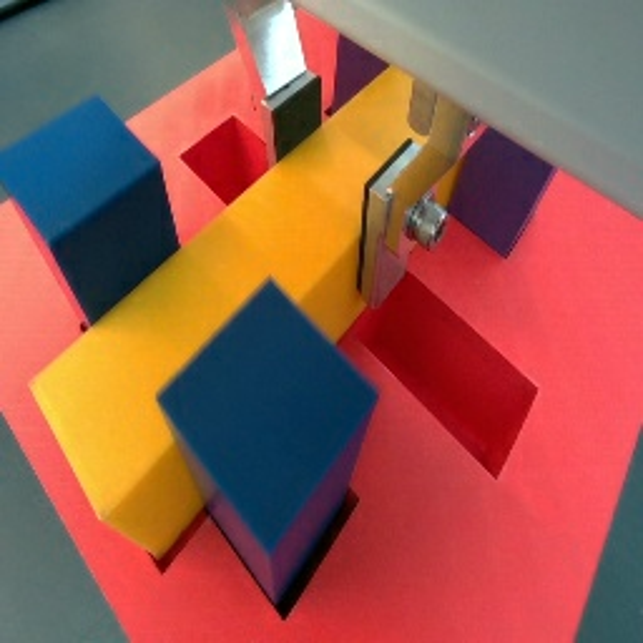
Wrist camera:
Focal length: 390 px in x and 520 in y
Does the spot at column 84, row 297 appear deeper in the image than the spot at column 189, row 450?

Yep

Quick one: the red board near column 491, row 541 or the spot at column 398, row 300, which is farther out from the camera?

The spot at column 398, row 300

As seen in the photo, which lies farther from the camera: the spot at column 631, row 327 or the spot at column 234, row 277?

The spot at column 631, row 327

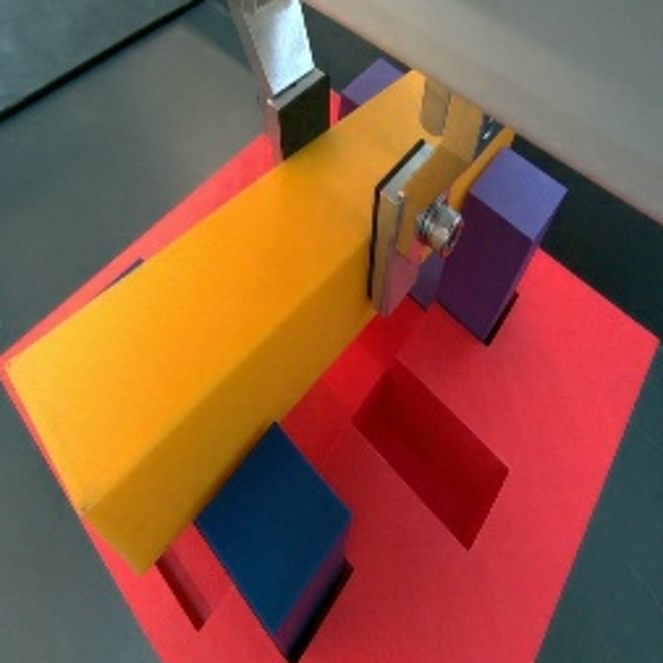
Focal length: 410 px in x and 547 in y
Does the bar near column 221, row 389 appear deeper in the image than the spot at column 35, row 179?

Nope

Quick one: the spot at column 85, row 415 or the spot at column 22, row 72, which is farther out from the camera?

The spot at column 22, row 72

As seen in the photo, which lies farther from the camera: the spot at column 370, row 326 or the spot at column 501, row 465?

The spot at column 370, row 326

